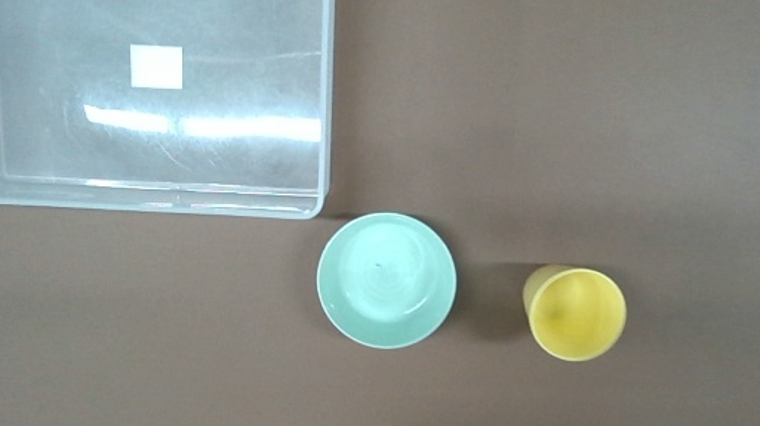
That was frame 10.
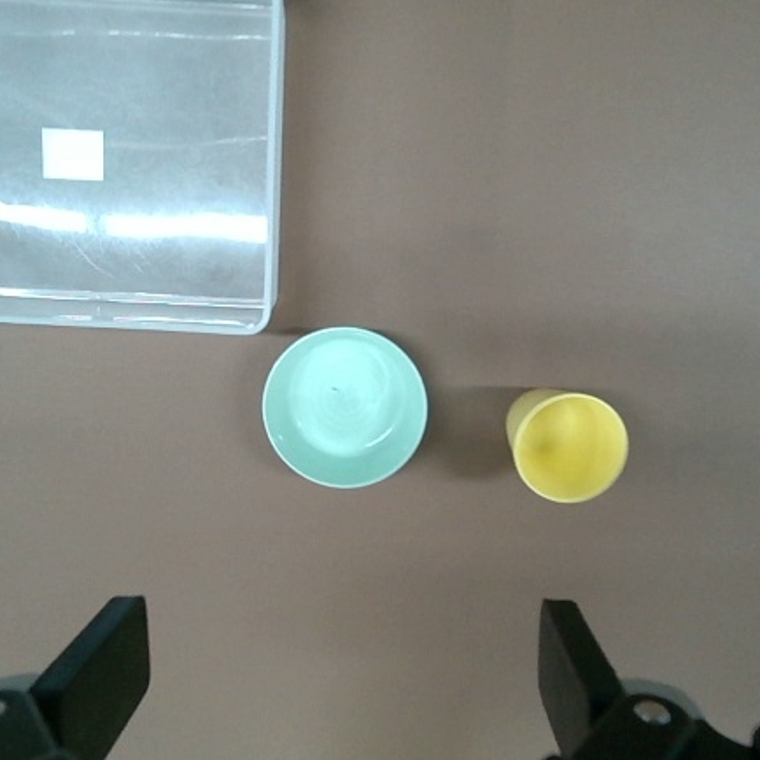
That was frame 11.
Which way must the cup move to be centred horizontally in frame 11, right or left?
left
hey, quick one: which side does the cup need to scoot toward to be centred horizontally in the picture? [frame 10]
left
